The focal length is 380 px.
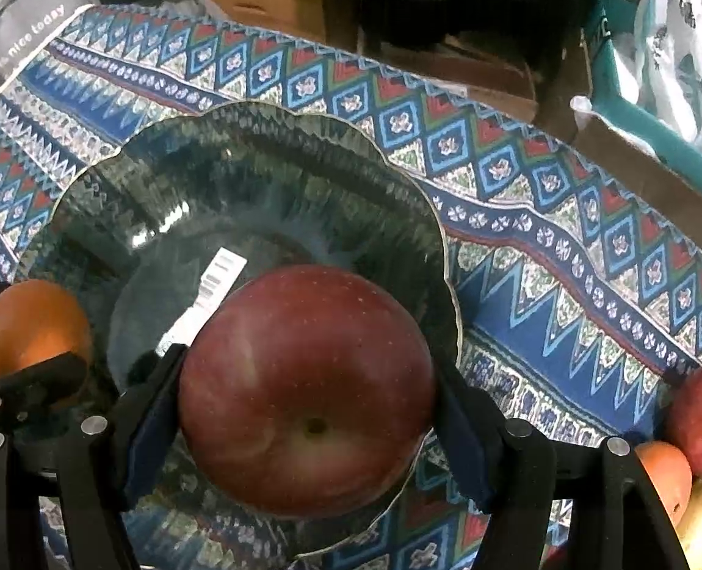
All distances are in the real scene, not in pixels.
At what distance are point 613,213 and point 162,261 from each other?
0.283m

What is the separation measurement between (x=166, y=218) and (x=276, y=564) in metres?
0.204

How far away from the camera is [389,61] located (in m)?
0.571

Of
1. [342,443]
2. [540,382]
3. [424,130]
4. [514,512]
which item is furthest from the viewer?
[424,130]

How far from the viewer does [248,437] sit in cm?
7.7

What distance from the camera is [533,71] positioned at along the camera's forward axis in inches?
20.76

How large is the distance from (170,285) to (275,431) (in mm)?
158

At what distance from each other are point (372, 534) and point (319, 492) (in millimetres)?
86

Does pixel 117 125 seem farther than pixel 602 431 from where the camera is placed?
Yes

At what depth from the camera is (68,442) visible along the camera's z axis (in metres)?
0.057

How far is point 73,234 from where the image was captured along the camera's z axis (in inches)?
7.21

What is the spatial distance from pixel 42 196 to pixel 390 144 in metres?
0.285

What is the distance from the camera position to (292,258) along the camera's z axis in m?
0.208

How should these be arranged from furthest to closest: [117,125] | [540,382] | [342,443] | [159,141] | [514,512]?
[117,125] > [159,141] > [540,382] > [342,443] > [514,512]

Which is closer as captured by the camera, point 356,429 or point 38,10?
point 356,429

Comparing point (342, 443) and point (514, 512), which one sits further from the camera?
point (342, 443)

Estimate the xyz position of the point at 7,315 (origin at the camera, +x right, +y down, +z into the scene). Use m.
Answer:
(-0.141, 0.017, 0.108)

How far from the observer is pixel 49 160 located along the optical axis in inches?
9.61

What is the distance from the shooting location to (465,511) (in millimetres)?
149

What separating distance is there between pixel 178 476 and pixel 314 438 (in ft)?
0.456

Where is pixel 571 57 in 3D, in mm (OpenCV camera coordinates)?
(315, -298, 383)

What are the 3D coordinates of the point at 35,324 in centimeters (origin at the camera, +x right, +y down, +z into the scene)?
(-12.7, 2.0, 11.4)

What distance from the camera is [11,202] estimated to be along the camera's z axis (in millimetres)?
230
